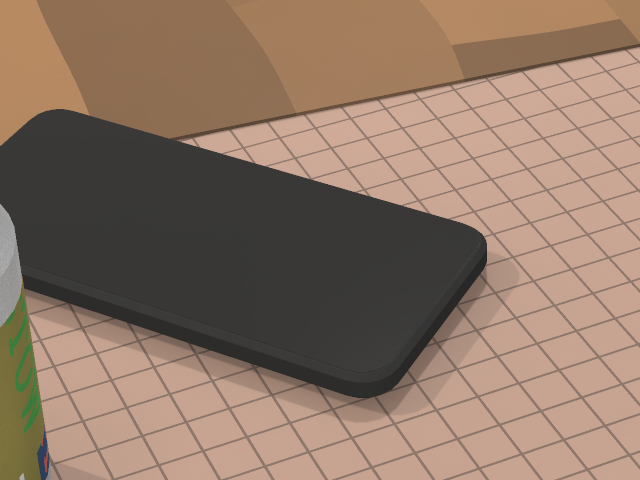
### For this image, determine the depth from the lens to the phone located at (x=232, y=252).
55.3 cm

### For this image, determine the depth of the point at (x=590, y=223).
57.4 cm

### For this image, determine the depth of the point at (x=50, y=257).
55.4 cm

